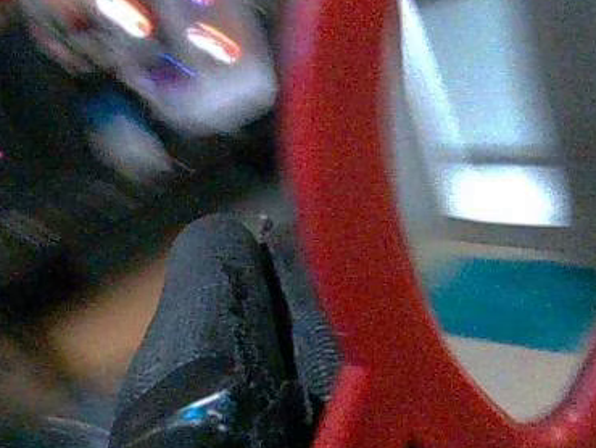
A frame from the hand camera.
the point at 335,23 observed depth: 6.7 centimeters
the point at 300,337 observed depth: 6.8 centimeters
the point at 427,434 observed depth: 6.2 centimeters
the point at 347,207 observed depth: 6.5 centimeters
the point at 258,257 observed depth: 7.7 centimeters
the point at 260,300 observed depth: 7.0 centimeters
